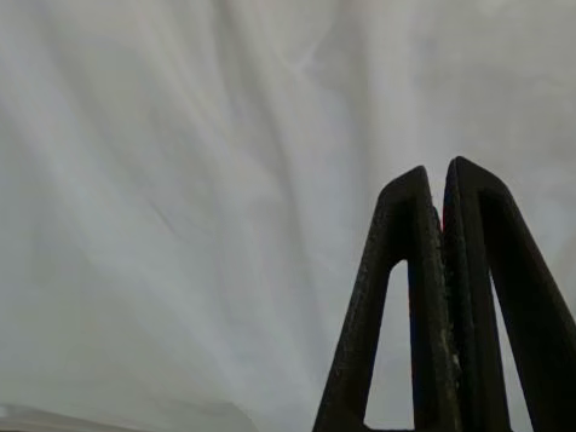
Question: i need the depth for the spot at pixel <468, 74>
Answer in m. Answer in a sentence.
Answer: Its depth is about 0.341 m.

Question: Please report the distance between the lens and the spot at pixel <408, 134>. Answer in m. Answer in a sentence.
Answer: It's 0.334 m away.

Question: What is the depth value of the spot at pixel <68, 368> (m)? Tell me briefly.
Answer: 0.359 m or so.

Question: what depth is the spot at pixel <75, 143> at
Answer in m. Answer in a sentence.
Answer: I'd say 0.351 m.

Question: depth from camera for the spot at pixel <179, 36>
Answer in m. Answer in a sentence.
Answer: It's roughly 0.366 m from the lens.

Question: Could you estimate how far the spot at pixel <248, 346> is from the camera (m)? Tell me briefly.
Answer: Roughly 0.336 m from the viewpoint.

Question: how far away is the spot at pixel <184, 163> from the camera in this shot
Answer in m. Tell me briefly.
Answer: About 0.344 m.

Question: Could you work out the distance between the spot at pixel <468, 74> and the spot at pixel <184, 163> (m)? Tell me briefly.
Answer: Roughly 0.129 m in a straight line.

